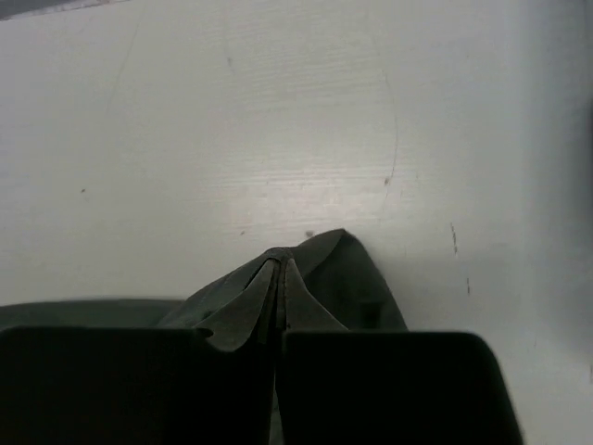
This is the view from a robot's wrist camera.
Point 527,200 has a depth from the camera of 27.0 cm.
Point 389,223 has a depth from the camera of 28.4 cm.
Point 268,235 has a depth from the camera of 29.7 cm.
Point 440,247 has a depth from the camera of 27.8 cm.
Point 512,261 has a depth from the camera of 27.0 cm.
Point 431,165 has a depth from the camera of 28.0 cm.
